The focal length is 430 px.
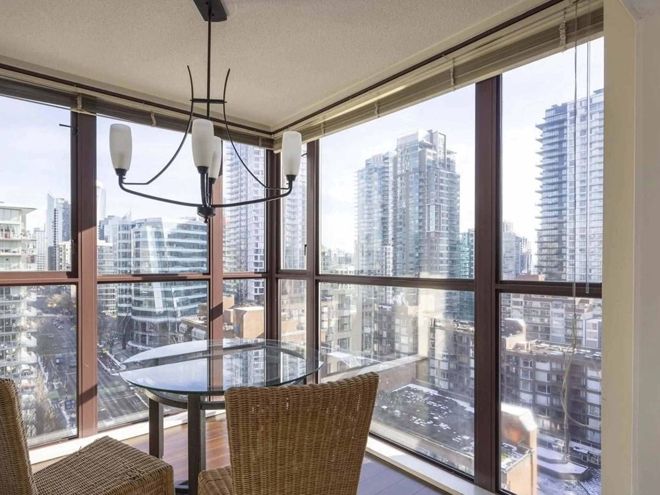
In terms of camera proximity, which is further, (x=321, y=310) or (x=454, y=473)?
(x=321, y=310)

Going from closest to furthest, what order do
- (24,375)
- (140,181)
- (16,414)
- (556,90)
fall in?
(16,414) → (556,90) → (24,375) → (140,181)

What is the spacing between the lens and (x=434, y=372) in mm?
2609

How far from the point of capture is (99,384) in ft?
9.35

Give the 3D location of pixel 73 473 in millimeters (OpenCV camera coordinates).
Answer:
(-968, 854, 1547)

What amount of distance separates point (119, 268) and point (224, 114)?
153cm

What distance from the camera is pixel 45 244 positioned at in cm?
267

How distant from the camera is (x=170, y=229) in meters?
3.27

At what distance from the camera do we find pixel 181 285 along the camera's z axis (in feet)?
10.9

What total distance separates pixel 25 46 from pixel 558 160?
2859mm

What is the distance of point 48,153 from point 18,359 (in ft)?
4.28

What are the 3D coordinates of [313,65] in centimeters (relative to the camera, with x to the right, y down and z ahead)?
(-11, -110, 268)

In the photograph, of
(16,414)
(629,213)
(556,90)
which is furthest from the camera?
(556,90)

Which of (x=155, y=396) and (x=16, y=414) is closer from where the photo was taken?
(x=16, y=414)

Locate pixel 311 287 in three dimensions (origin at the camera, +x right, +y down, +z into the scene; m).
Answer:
(-0.16, 0.33, 3.47)

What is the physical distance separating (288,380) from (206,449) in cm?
118

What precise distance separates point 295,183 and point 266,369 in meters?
2.07

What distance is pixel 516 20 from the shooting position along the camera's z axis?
213 cm

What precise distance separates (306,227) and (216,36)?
1.65 m

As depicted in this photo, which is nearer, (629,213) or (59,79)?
(629,213)

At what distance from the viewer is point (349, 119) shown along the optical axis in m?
3.06

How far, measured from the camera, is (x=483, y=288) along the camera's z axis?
91.3 inches

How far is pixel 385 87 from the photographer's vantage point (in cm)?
277
